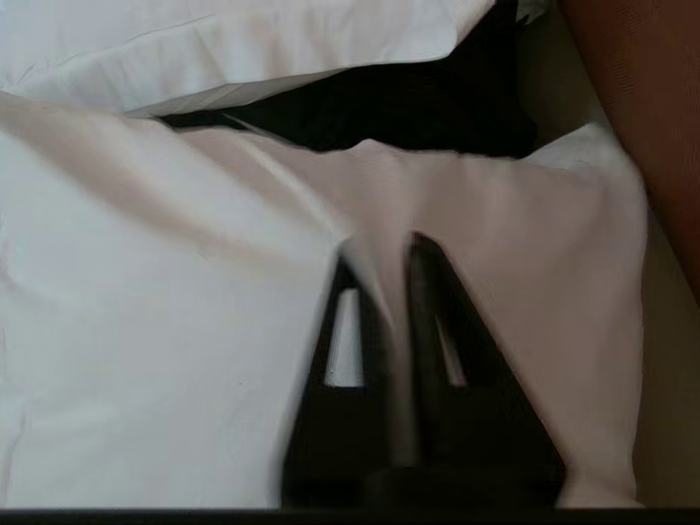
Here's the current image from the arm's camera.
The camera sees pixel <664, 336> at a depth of 0.343 metres.
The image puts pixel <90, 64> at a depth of 0.385 metres.
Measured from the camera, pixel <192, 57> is 0.379 metres away.
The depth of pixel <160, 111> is 0.419 metres.
